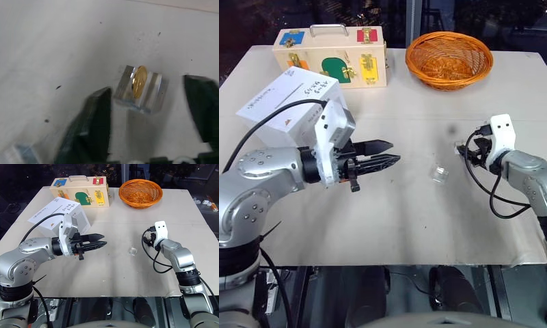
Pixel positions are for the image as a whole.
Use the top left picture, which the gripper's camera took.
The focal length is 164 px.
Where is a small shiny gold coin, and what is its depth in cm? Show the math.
Pixel: (139, 81)
Opposite edges: (133, 97), (144, 66)
Size in pixels = √((144 - 133)² + (97 - 66)²) = 33 px
Actual size ≈ 2.5 cm
Distance = focal length · actual size / size in pixels = 164 · 2.5 / 33 = 12.4 cm
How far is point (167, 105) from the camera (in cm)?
12.1
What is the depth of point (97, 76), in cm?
13.9
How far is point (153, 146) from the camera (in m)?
0.108
